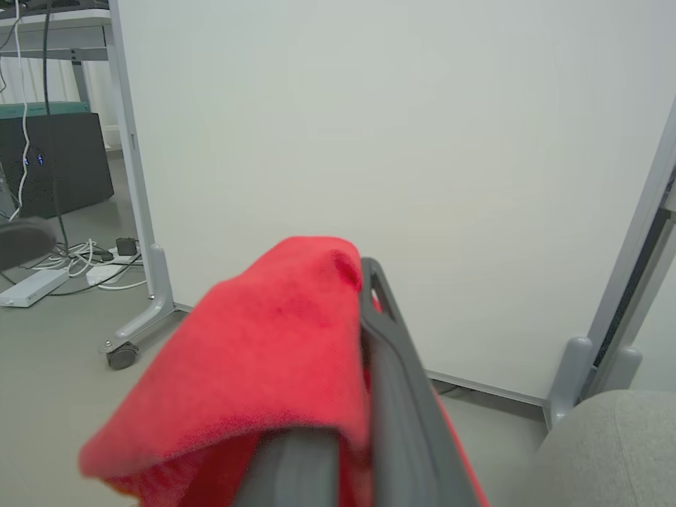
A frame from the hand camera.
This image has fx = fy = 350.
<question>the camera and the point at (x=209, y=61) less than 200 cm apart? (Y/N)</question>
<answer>Y</answer>
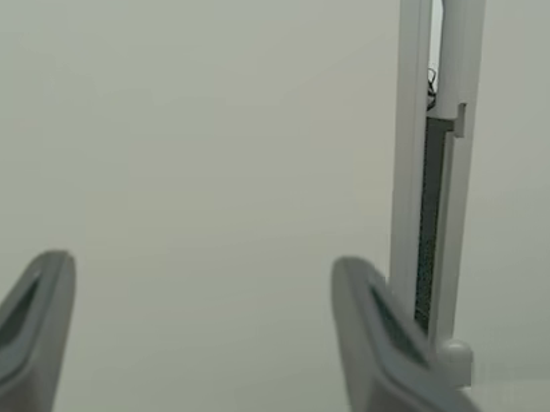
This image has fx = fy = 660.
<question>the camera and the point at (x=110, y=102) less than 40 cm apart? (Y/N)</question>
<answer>N</answer>
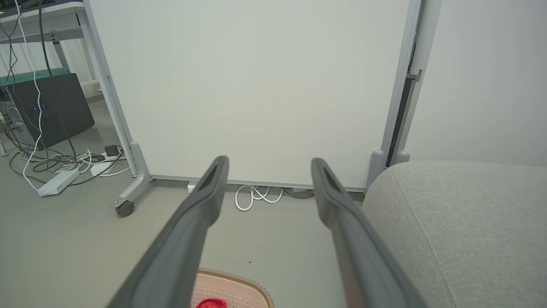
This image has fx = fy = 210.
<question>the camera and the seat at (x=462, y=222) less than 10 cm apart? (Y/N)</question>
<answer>N</answer>
